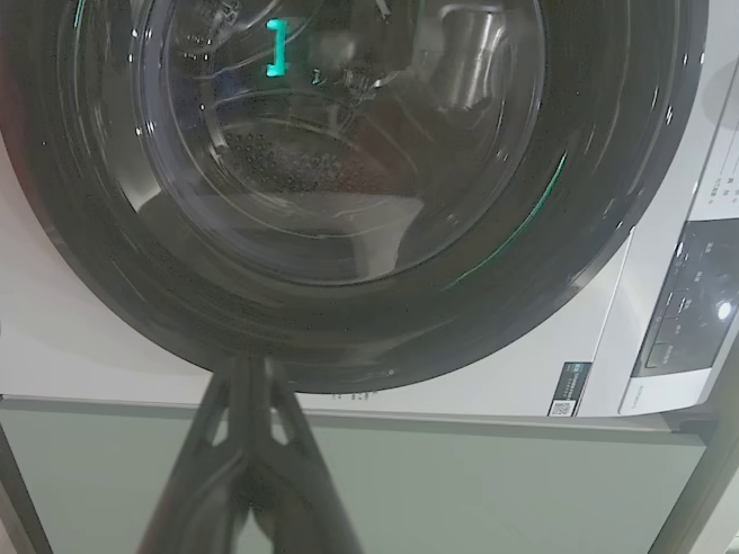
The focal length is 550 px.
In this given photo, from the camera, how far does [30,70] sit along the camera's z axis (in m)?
0.389

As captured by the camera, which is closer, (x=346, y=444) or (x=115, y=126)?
(x=115, y=126)

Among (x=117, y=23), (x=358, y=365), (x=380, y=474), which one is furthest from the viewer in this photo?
(x=380, y=474)

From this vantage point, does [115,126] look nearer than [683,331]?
Yes

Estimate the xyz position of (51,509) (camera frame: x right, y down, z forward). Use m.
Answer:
(-0.440, 0.322, 0.675)

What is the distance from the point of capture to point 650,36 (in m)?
0.400

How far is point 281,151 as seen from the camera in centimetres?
49.7

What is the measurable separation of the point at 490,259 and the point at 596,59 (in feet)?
0.515

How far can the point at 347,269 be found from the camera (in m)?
0.515

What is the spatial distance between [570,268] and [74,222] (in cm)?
40.2

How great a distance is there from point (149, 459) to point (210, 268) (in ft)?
0.995

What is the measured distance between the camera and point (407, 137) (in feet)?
1.585

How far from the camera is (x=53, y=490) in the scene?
0.657m

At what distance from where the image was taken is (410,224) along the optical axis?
49.3 centimetres

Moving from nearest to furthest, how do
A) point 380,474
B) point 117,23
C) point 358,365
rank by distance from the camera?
1. point 117,23
2. point 358,365
3. point 380,474

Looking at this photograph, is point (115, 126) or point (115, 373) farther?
point (115, 373)

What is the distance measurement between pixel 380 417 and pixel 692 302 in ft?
1.024

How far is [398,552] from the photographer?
71.0cm

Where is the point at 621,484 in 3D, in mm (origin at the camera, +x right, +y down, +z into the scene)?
(283, 236, 654)

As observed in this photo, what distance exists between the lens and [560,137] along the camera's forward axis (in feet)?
1.458

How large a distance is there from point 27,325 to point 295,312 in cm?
29.2

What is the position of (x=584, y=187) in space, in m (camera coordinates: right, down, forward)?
(0.154, -0.064, 0.448)

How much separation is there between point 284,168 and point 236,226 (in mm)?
70
